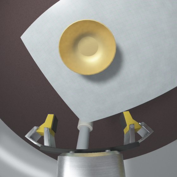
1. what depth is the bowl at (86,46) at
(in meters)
Depth: 0.287 m.
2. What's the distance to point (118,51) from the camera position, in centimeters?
Its depth is about 28.8 cm.
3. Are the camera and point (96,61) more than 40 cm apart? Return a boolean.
False
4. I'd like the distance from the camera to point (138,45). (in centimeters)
About 26.5 cm.
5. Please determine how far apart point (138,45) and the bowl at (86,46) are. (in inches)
It's about 7.2 in.
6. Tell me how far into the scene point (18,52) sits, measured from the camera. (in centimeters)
About 102.9 cm from the camera.
